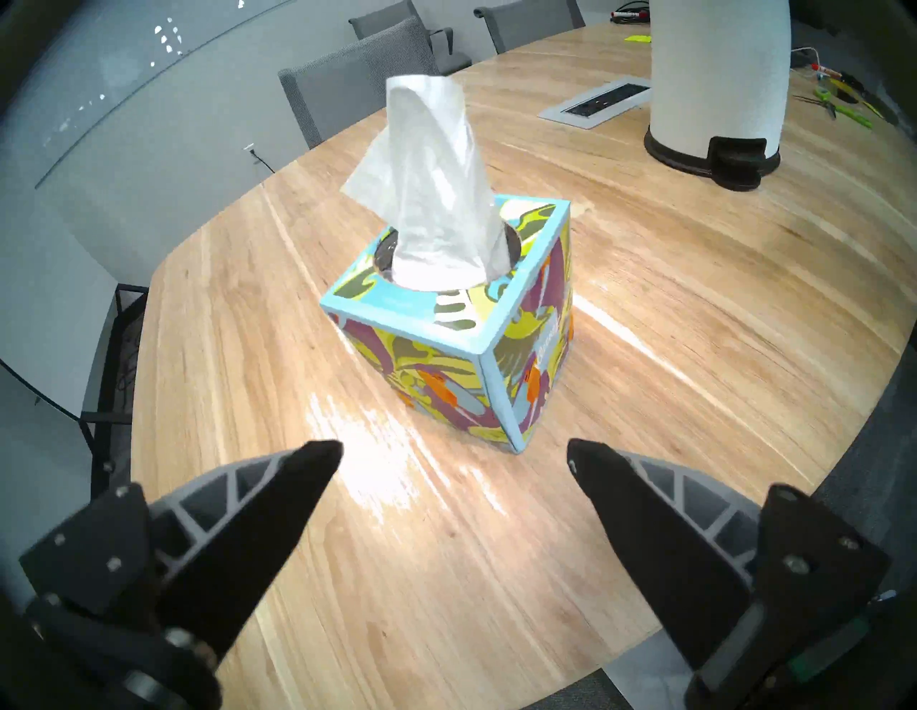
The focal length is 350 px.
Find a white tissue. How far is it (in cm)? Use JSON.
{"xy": [421, 178], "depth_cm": 15.2}
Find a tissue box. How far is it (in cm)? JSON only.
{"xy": [475, 356], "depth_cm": 14.9}
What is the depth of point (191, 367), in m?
0.421
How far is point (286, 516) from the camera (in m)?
0.081
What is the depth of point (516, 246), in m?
0.178
